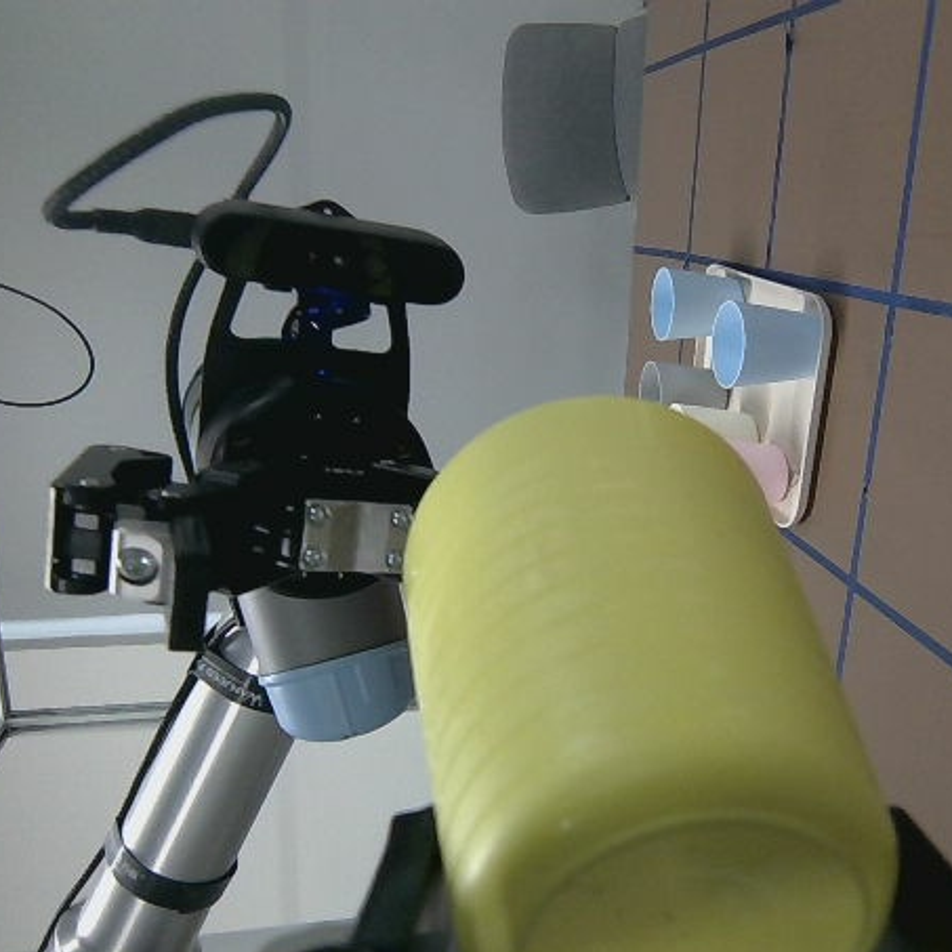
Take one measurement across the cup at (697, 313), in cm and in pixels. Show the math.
True size ≈ 6.5 cm
Edges: (697, 274), (697, 337)
Size in the image = 337 - 274 = 63 px
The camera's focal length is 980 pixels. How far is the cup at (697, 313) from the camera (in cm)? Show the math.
Distance = focal length × true size / size in the image = 980 × 6.5 / 63 = 101.1 cm
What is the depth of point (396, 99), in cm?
193.2
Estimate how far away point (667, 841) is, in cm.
11.5
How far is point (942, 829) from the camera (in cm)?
71.5
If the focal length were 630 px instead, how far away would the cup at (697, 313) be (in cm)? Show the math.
Distance = focal length × true size / size in the image = 630 × 6.5 / 63 = 65.0 cm
